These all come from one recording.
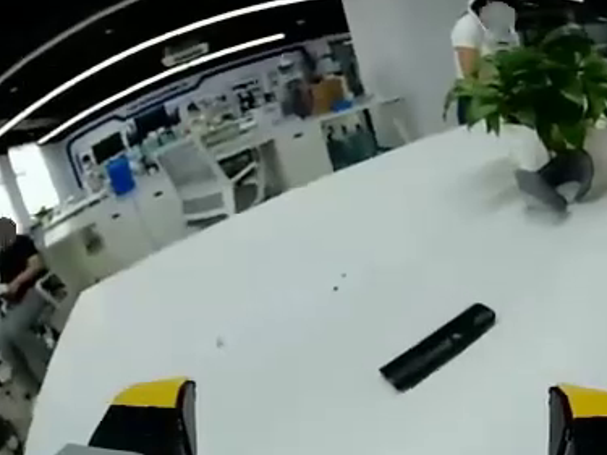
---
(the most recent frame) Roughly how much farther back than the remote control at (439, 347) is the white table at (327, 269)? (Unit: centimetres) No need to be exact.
I'd say 25 cm.
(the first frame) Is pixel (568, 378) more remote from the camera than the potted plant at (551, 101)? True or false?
false
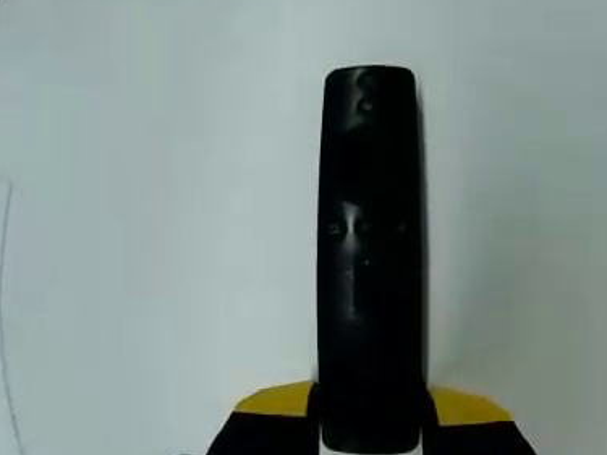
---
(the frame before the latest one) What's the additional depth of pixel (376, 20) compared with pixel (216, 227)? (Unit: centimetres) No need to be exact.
Roughly 160 cm.
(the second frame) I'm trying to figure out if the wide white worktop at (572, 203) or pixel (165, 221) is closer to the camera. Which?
The wide white worktop at (572, 203) is closer to the camera.
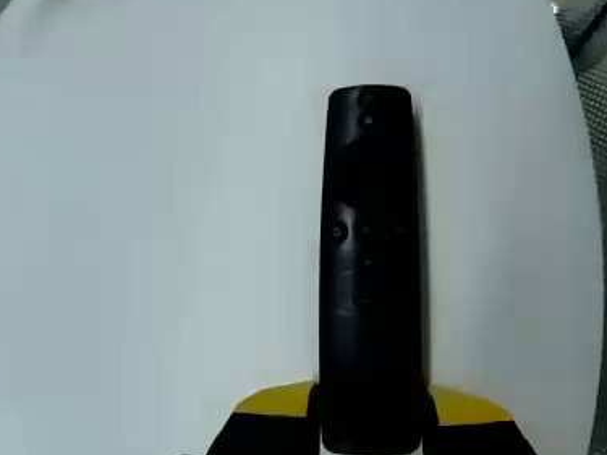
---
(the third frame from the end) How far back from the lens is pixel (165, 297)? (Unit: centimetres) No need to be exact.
72 cm or so.
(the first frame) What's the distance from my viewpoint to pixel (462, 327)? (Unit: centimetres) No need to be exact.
It's 35 cm away.
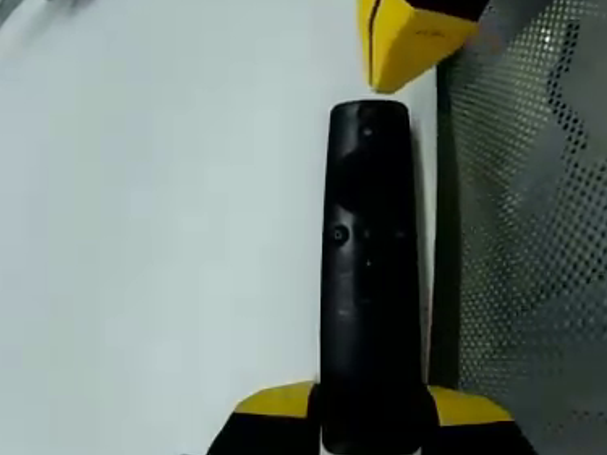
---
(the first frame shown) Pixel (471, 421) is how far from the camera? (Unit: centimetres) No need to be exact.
That's 25 cm.
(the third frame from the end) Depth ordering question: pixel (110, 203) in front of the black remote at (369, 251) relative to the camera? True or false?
false
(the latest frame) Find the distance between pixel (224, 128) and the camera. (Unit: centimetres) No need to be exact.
Somewhere near 18 cm.
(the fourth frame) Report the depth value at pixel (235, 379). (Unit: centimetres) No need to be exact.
It's about 14 cm away.
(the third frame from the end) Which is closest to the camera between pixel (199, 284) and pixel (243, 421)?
Pixel (243, 421), I think.
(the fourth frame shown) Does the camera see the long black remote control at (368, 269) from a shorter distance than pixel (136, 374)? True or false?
true
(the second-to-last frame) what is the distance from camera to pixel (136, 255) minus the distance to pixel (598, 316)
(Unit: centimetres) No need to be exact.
Pixel (136, 255) is farther by 6 cm.
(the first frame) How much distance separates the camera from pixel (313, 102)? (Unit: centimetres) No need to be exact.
Approximately 286 cm.
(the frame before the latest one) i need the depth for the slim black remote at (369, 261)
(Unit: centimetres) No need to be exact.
Close to 12 cm.
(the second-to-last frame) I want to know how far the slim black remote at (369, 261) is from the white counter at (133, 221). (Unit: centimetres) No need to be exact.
~13 cm
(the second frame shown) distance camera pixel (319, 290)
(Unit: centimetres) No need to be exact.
Roughly 12 cm.
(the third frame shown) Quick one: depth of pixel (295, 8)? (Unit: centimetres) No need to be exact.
18 cm from the camera.
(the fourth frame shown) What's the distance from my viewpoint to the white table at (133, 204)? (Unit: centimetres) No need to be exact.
18 cm.
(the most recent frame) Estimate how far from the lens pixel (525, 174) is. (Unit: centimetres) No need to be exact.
Depth: 13 cm.
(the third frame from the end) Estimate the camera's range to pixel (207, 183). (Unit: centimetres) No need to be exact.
Roughly 15 cm.
